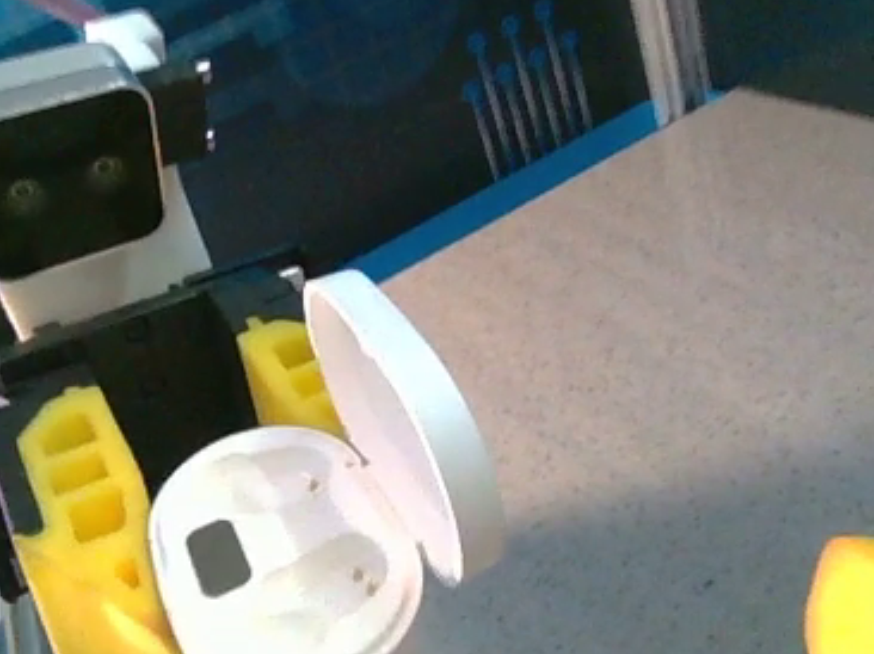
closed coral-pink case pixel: Not in frame
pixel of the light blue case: Not in view
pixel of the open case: 278,581
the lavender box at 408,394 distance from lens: Not in the image
